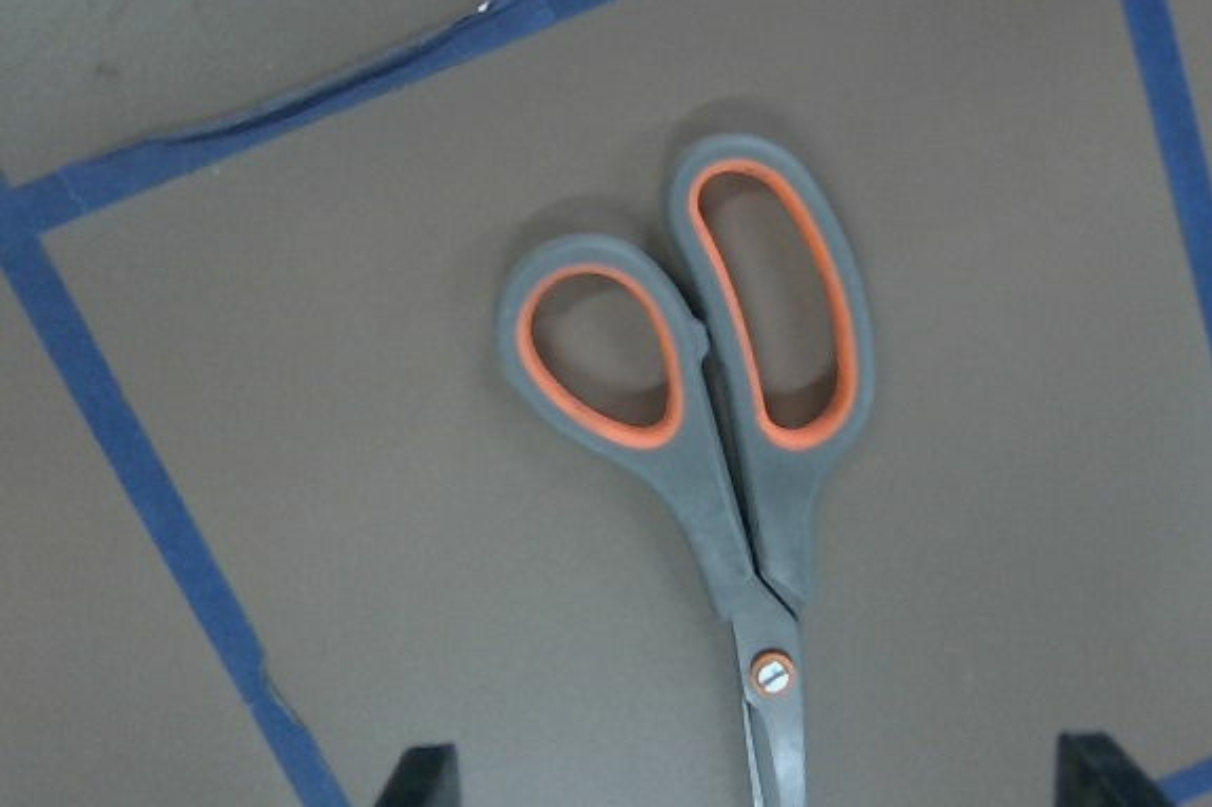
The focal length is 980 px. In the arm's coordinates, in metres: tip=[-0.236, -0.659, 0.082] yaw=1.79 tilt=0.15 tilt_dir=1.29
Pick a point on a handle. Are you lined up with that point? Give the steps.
Handle: pixel (789, 460)
Spot straight below the gripper: (691, 598)
Offset right in the picture ≈ 0.021 m
Offset up in the picture ≈ 0.034 m
Picture right, in the arm's axes = (cos(yaw), sin(yaw)) = (cos(1.79), sin(1.79)) = (-0.217, 0.976)
Picture up, in the arm's axes = (-sin(yaw), cos(yaw)) = (-0.976, -0.217)
Move = offset right × picture right + offset up × picture up = 0.021 × (-0.217, 0.976) + 0.034 × (-0.976, -0.217) = (-0.038, 0.013) m
Target = tip + move = (-0.236, -0.659) + (-0.038, 0.013) = (-0.274, -0.646) m
Distance to move = √((-0.038)² + 0.013²) = 0.040 m
Lined up (within 0.02 m)? 0.040 ≥ 0.02, so no
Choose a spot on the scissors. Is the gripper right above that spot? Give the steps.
Scissors: pixel (755, 548)
Spot straight below the gripper: (691, 598)
Offset right in the picture ≈ 0.013 m
Offset up in the picture ≈ 0.014 m
Picture right, in the arm's axes = (cos(yaw), sin(yaw)) = (cos(1.79), sin(1.79)) = (-0.217, 0.976)
Picture up, in the arm's axes = (-sin(yaw), cos(yaw)) = (-0.976, -0.217)
Move = offset right × picture right + offset up × picture up = 0.013 × (-0.217, 0.976) + 0.014 × (-0.976, -0.217) = (-0.016, 0.010) m
Target = tip + move = (-0.236, -0.659) + (-0.016, 0.010) = (-0.252, -0.649) m
Distance to move = √((-0.016)² + 0.010²) = 0.019 m
Lined up (within 0.02 m)? 0.019 < 0.02, so yes
